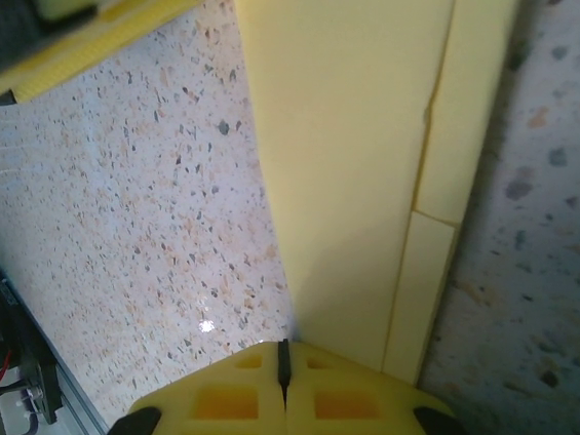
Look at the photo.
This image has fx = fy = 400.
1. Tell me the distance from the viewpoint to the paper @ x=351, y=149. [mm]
68 mm.
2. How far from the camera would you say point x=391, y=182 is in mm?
64 mm.
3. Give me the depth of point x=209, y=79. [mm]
93 mm.
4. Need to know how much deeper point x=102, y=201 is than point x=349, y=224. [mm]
83 mm.
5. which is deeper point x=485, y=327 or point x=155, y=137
Point x=155, y=137.
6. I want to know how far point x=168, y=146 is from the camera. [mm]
112 mm.
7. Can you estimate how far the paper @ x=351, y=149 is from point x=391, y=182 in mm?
9 mm.
